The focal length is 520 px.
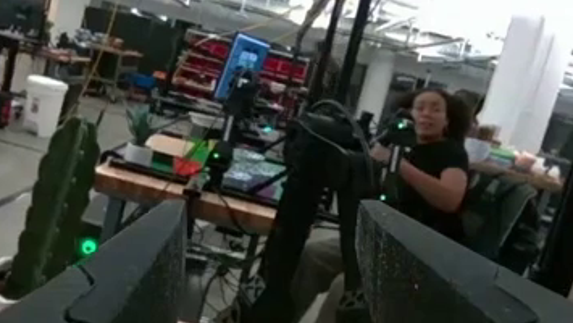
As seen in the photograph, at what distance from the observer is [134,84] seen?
5384 mm

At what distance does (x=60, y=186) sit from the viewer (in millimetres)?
609

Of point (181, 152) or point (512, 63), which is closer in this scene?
point (181, 152)

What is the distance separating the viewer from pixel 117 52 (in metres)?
5.326

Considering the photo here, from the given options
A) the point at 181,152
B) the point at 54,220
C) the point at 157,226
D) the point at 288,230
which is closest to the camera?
the point at 157,226

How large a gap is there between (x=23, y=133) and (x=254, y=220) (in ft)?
15.080

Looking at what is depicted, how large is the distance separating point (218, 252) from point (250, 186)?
1134mm

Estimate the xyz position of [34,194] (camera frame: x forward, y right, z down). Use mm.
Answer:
(613, -309, 41)

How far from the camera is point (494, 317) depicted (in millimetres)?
66

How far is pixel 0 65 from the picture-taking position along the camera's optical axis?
17.419ft

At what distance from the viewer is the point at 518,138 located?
16.653 ft

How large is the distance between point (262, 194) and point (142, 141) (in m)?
0.532

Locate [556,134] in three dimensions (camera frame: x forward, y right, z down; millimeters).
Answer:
(5384, 2614, -270)

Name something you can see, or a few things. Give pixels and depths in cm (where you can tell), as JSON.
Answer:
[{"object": "person", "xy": [431, 168]}, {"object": "cactus", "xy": [55, 209], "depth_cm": 61.0}]

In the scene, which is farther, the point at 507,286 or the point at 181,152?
the point at 181,152

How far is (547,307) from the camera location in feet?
0.224

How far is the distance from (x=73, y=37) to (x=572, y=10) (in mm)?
4956

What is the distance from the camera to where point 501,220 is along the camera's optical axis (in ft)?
7.804
